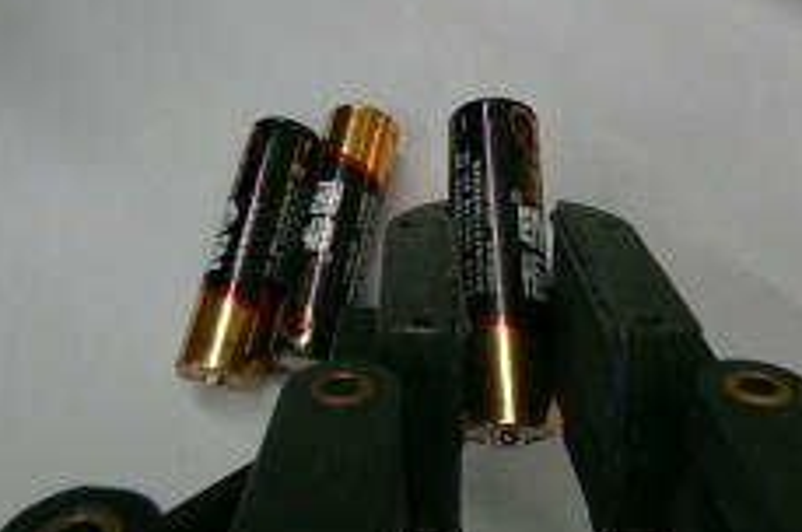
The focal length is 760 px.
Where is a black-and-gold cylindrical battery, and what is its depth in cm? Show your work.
Pixel: (253, 250)
Opposite edges: (216, 382), (296, 124)
Span in pixels = sqrt((296 - 216)**2 + (382 - 124)**2) = 270 px
Real span ~ 4.8 cm
Depth = focal length * real span / span in pixels = 760 * 4.8 / 270 = 13.5 cm
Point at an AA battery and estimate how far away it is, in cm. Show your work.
Pixel: (358, 152)
Opposite edges: (307, 231), (365, 246)
Span in pixels = sqrt((365 - 307)**2 + (246 - 231)**2) = 60 px
Real span ~ 1.0 cm
Depth = focal length * real span / span in pixels = 760 * 1.0 / 60 = 12.7 cm
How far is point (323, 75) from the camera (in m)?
0.163
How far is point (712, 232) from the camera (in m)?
0.136
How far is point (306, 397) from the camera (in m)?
0.068
